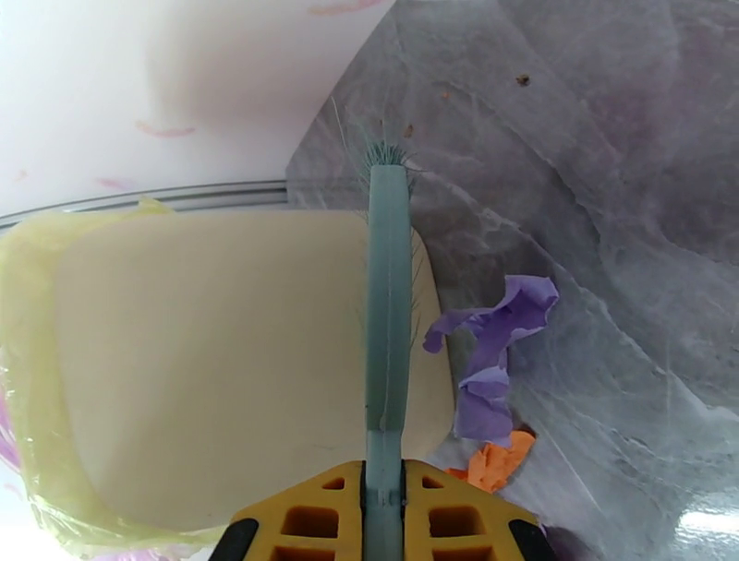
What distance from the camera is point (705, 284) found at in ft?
0.32

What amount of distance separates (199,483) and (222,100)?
348 mm

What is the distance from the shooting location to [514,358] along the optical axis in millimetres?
192

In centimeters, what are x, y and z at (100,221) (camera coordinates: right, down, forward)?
(-15.1, -3.2, 16.5)

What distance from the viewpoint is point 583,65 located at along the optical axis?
0.422 feet

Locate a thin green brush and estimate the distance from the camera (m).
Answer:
(386, 304), 0.082 m

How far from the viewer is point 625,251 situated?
0.13m

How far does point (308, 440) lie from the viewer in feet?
0.61

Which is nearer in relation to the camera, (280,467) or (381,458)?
(381,458)

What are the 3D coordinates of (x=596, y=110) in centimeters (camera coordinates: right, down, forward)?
(8.9, -7.0, 12.9)

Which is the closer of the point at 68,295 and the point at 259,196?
the point at 68,295

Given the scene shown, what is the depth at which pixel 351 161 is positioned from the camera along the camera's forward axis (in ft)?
1.13

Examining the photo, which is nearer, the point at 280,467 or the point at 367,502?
the point at 367,502

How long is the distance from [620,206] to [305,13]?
264 millimetres

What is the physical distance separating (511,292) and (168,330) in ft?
0.52

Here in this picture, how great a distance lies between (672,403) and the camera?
0.362 feet

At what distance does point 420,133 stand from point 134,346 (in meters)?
0.21

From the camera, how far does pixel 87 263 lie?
0.15 m
